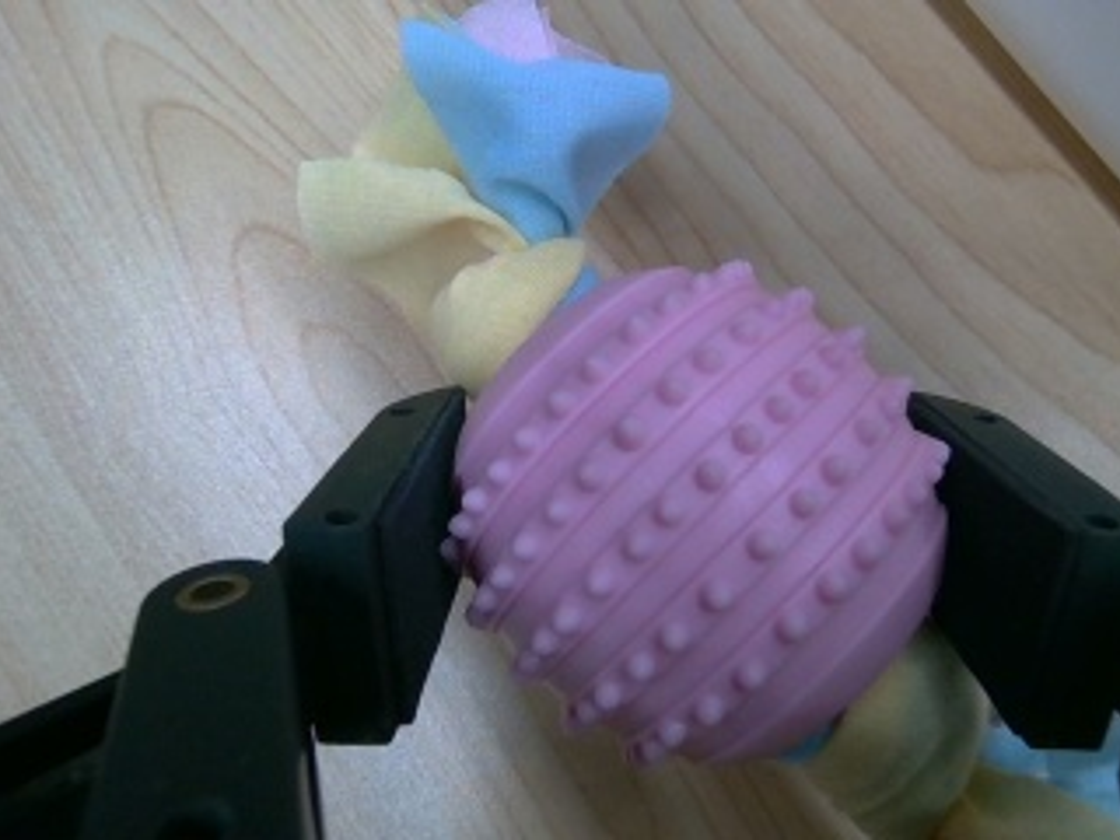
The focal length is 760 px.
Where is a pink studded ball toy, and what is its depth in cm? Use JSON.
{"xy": [701, 519], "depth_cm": 7.2}
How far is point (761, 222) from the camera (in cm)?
13.8
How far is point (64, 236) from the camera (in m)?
0.131
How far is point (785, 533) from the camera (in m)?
0.072
